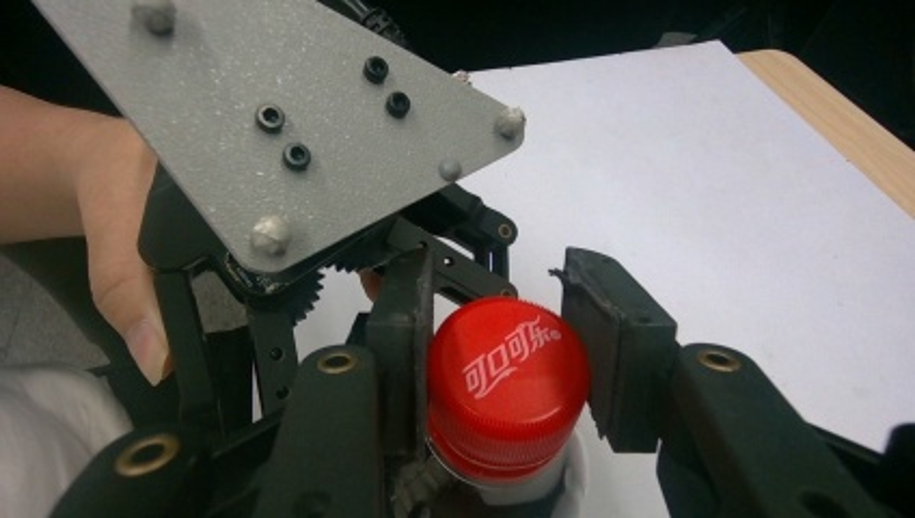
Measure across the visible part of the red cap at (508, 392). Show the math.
Actual size ≈ 3.2 cm
Endpoints: (508, 298), (508, 480)
Size in the image = 480 − 298 = 182 px
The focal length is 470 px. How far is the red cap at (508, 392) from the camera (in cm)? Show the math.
Depth = focal length × actual size ÷ size in the image = 470 × 3.2 ÷ 182 = 8.3 cm
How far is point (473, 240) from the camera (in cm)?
16.0
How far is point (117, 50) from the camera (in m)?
0.070
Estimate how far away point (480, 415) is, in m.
0.075
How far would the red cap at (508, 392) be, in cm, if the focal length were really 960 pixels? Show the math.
Depth = focal length × actual size ÷ size in the image = 960 × 3.2 ÷ 182 = 16.9 cm
